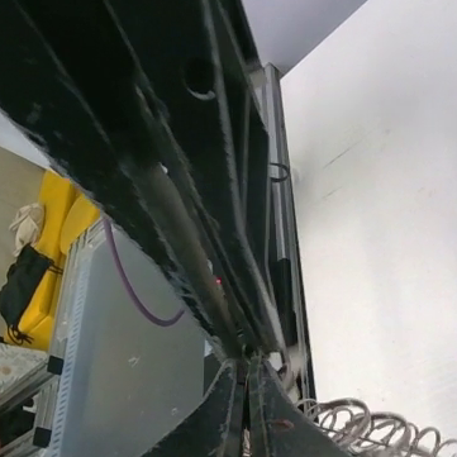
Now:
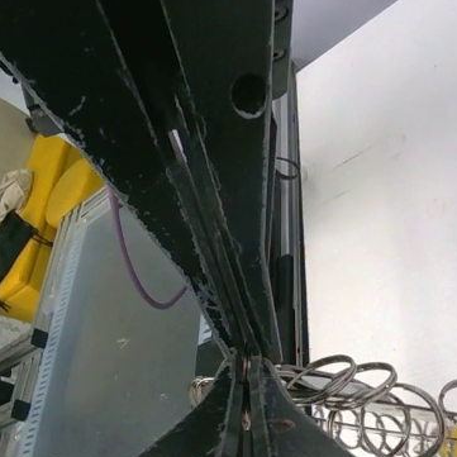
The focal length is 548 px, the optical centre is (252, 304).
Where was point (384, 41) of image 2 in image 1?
[361, 38]
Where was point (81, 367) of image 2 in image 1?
[96, 390]
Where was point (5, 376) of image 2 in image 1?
[27, 406]
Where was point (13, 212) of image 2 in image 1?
[28, 245]
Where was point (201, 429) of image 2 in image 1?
on the gripper
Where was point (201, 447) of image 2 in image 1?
on the gripper
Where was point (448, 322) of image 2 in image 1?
[444, 309]
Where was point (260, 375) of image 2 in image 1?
on the gripper
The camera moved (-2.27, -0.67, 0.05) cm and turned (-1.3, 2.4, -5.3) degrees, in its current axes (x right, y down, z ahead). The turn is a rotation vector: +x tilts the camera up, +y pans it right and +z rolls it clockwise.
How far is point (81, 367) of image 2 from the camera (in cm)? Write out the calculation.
Match in image 1: (96, 390)
Lens distortion: small
Without the rotation = (96, 390) rotated by (1.3, -2.4, 5.3) degrees = (65, 362)
Disparity in x = 65 - 81 = -16 px
Pixels from centre = 65 - 252 = -187 px
Depth = (focal length * move right - pixels from centre * move ahead) / disparity = (548 * (-2.27) - (-187) * 0.05) / (-16) = (-1243.96 - (-9.35)) / (-16) = -1234.61 / (-16) = 77.2 cm
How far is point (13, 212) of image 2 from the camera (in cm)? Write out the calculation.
Match in image 1: (28, 245)
Lens distortion: small
Without the rotation = (28, 245) rotated by (1.3, -2.4, 5.3) degrees = (7, 209)
Disparity in x = 7 - 13 = -6 px, too small to triangulate
Depth: about 259.4 cm
